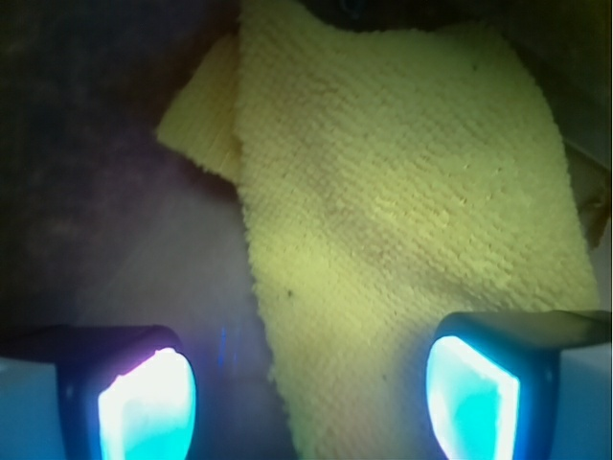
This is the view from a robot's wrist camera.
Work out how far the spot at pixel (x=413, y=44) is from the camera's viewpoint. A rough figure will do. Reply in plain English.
The distance from the camera to the spot at pixel (x=413, y=44) is 0.09 m.
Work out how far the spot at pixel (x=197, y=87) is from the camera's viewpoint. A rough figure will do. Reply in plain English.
The distance from the camera to the spot at pixel (x=197, y=87) is 0.10 m.
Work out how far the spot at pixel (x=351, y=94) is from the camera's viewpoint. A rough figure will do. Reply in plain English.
The distance from the camera to the spot at pixel (x=351, y=94) is 0.09 m.
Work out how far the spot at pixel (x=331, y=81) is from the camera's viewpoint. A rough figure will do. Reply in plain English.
The distance from the camera to the spot at pixel (x=331, y=81) is 0.09 m.
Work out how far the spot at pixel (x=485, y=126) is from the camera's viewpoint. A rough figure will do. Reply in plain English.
The distance from the camera to the spot at pixel (x=485, y=126) is 0.09 m.
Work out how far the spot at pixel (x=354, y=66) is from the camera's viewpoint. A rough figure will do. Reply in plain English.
The distance from the camera to the spot at pixel (x=354, y=66) is 0.09 m.
